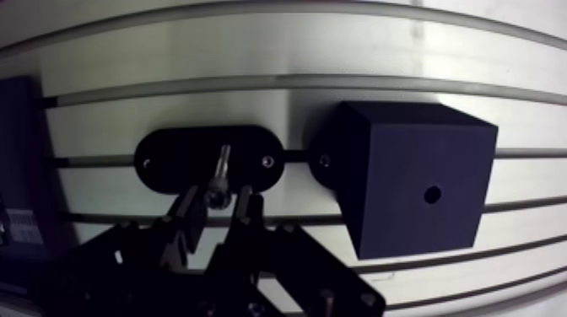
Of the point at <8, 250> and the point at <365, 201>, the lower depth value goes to the point at <365, 201>.
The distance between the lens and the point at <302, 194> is 0.229 metres.
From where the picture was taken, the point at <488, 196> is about 0.232 metres away.
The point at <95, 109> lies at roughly 0.205 metres from the camera.
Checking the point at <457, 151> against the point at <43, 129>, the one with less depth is the point at <457, 151>.
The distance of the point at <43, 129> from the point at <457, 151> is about 0.288 metres.
